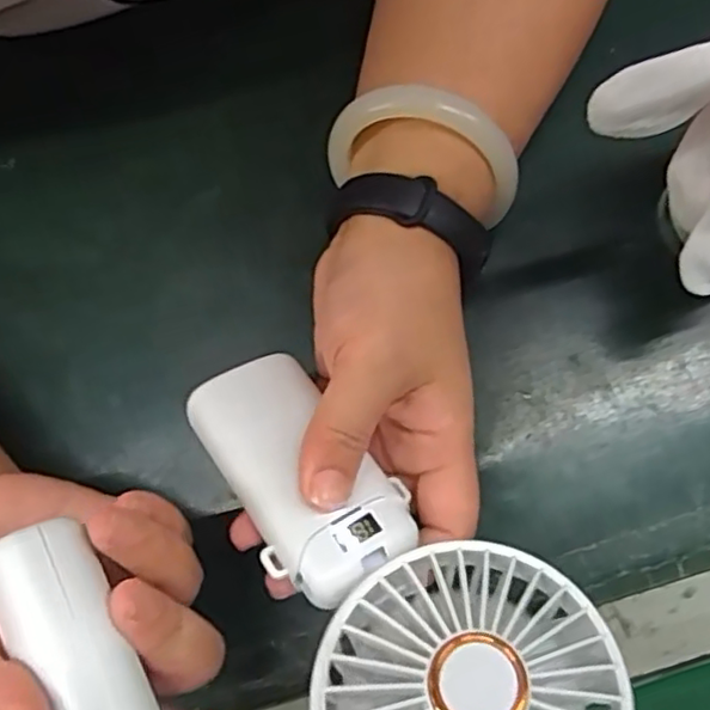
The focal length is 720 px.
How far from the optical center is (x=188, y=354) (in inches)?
12.98

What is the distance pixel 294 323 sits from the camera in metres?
0.32

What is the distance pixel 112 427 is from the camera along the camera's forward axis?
331 mm

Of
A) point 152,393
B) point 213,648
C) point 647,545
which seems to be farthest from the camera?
point 152,393

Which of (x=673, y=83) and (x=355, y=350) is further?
(x=355, y=350)

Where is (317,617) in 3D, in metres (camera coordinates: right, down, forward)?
(-0.014, 0.107, 0.299)

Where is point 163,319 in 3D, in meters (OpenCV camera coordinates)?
(-0.083, -0.016, 0.336)

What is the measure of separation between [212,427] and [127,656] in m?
0.08

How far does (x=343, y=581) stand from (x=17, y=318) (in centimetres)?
21.0

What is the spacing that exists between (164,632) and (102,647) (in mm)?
18

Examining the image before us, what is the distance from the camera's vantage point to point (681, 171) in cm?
22.4

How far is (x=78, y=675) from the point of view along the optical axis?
0.21 m

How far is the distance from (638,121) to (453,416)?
0.11m

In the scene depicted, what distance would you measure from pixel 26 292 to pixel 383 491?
20.3 centimetres

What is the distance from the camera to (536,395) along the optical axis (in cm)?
30.3

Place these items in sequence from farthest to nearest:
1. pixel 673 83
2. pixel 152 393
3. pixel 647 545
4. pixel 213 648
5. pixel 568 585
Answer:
1. pixel 152 393
2. pixel 647 545
3. pixel 213 648
4. pixel 568 585
5. pixel 673 83

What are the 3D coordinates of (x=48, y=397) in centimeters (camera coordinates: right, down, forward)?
(-13.2, 1.9, 34.0)

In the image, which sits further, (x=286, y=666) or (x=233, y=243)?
(x=233, y=243)

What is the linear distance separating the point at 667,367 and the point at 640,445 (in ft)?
0.12

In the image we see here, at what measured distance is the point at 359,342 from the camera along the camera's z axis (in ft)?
0.77

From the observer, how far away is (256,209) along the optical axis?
1.096 feet

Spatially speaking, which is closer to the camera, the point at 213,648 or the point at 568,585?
the point at 568,585

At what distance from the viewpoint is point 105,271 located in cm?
34.7
